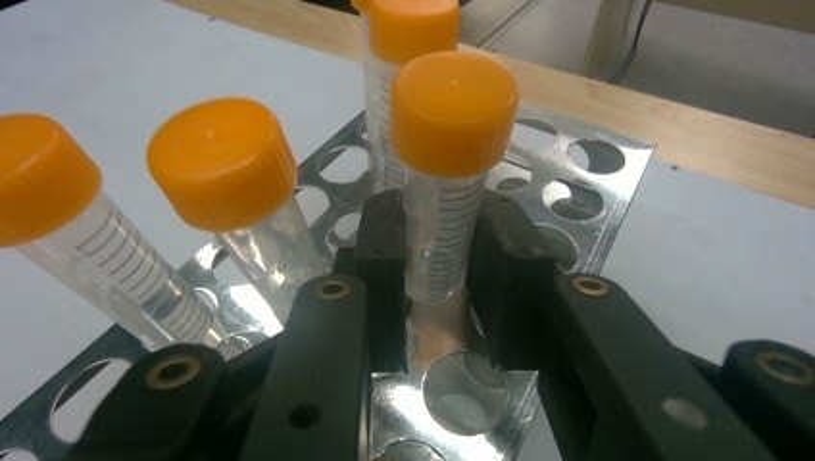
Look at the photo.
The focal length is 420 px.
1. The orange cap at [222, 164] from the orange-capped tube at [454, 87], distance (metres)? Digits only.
0.035
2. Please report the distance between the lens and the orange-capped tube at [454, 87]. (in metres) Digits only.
0.058
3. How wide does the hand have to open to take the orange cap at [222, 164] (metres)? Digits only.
0.019
